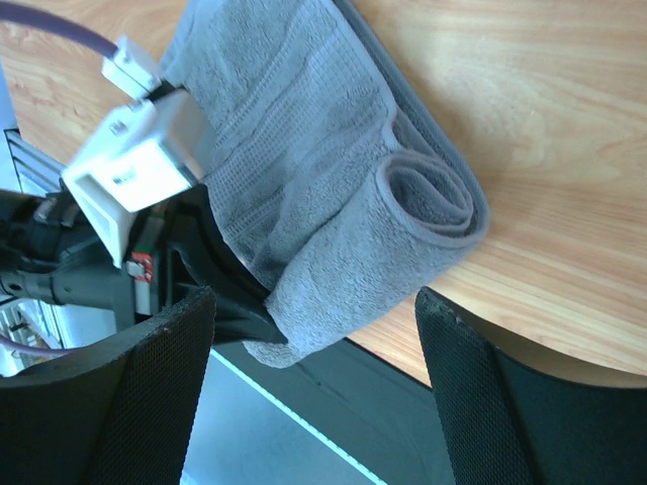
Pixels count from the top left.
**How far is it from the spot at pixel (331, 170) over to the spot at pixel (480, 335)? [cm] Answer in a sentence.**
The spot at pixel (331, 170) and the spot at pixel (480, 335) sit about 15.2 centimetres from each other.

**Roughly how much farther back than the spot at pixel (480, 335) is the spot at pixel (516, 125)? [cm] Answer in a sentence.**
Subtracting the depth of the spot at pixel (480, 335) from that of the spot at pixel (516, 125) gives 8.6 centimetres.

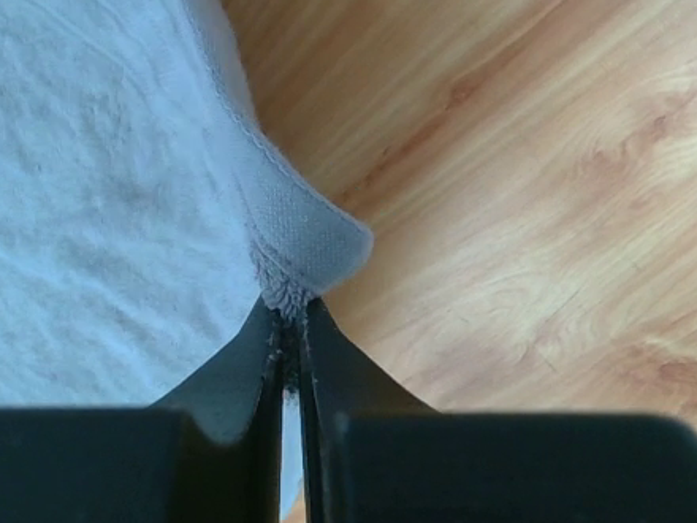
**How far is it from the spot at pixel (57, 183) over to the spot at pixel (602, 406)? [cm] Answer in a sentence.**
The spot at pixel (57, 183) and the spot at pixel (602, 406) sit about 30.6 centimetres from each other.

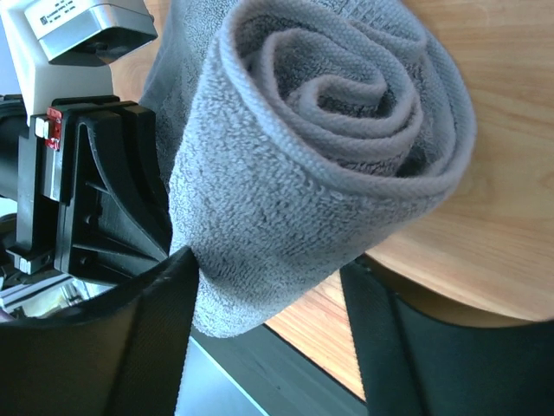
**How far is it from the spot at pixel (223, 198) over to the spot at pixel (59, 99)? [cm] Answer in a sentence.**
The spot at pixel (223, 198) and the spot at pixel (59, 99) sit about 12.5 centimetres from each other.

